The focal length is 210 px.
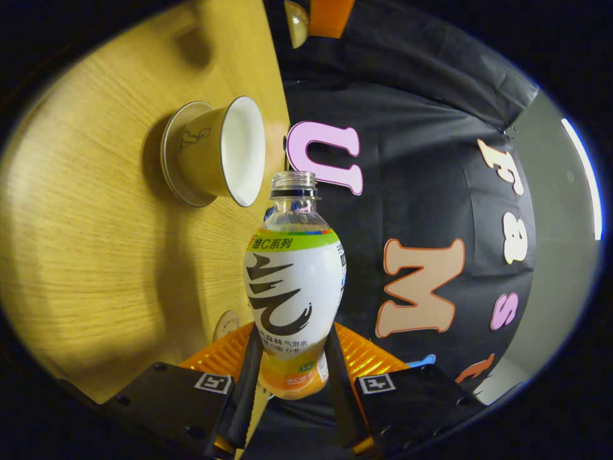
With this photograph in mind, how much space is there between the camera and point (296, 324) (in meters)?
0.086

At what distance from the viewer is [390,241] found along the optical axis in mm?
612

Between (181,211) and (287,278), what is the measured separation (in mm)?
126

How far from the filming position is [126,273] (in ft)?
0.280

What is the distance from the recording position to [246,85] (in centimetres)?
28.0

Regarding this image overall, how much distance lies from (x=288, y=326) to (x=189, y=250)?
127 millimetres

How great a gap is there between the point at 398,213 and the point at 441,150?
38.8 cm

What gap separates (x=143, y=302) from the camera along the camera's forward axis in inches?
3.80

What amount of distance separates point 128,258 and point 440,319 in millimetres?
818

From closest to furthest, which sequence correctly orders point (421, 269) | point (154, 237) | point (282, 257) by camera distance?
1. point (282, 257)
2. point (154, 237)
3. point (421, 269)

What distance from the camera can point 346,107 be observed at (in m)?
0.591

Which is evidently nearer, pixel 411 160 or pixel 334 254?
pixel 334 254

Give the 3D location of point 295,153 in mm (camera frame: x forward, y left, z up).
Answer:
(623, 34, 289)

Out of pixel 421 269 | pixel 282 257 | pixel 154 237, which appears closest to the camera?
pixel 282 257

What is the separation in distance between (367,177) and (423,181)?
0.712ft

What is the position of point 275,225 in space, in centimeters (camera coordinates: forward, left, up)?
(9.4, 1.4, 0.2)

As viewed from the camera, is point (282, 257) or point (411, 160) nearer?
point (282, 257)

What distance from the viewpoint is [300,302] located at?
0.276ft

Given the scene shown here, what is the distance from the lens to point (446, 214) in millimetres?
612

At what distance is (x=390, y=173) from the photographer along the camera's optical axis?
0.644 m

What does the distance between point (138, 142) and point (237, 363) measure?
0.164 metres

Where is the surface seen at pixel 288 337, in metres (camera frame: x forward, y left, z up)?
(0.088, 0.008, -0.061)
